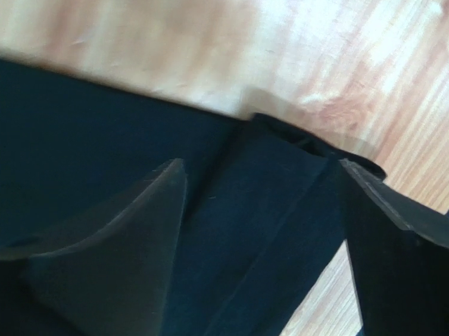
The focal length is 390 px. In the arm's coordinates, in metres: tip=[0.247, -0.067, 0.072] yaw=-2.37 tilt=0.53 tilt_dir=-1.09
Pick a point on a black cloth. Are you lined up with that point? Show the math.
Black cloth: at (20, 141)
Where the gripper would land: (244, 117)
Error right in the image ≈ -0.112 m
Error up in the image ≈ -0.003 m
Image right, in the arm's axes = (cos(yaw), sin(yaw)) = (cos(-2.37), sin(-2.37)) = (-0.717, -0.697)
Image up, in the arm's axes = (-sin(yaw), cos(yaw)) = (0.697, -0.717)
Move = error right × image right + error up × image up = -0.112 × (-0.717, -0.697) + (-0.003) × (0.697, -0.717) = (0.078, 0.080) m
Goal = tip + move = (0.247, -0.067) + (0.078, 0.080) = (0.325, 0.013) m
Distance to move = √(0.078² + 0.080²) = 0.112 m
Lined up (within 0.02 m)? 0.112 ≥ 0.02, so no
